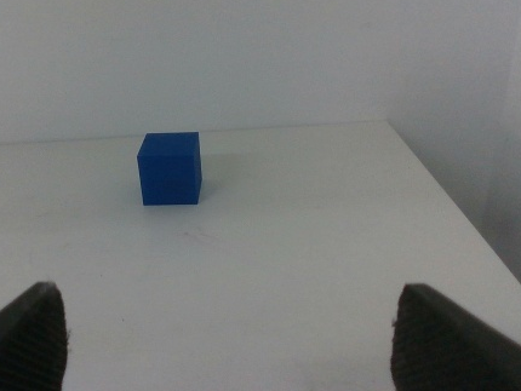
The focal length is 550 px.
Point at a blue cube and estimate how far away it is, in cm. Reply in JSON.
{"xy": [169, 155], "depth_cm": 46.7}
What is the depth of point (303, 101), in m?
0.643
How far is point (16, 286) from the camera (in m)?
0.403
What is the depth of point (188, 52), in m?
0.618
